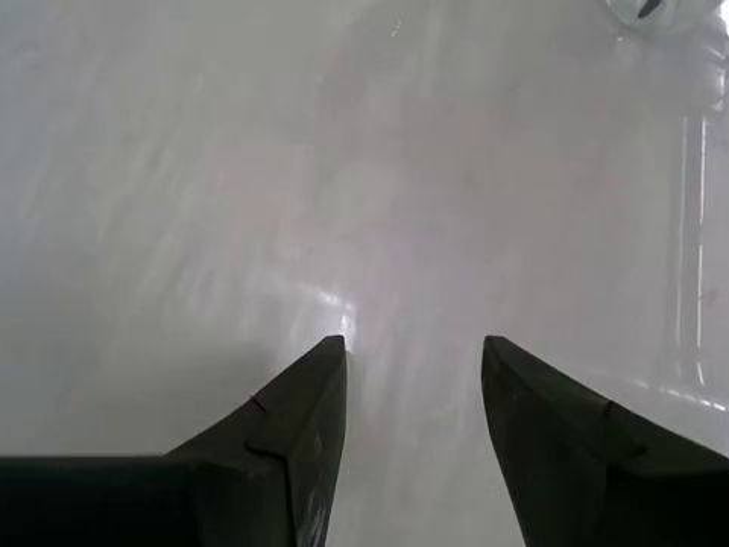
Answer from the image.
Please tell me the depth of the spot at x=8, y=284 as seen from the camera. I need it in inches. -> about 4.7 in
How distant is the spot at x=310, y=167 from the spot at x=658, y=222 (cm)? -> about 14.6 cm
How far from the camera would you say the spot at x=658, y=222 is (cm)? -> about 20.0 cm
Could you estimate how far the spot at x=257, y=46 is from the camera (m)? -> about 0.151 m
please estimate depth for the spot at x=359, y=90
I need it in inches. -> about 6.3 in
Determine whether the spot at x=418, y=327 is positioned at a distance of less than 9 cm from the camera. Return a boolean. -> false
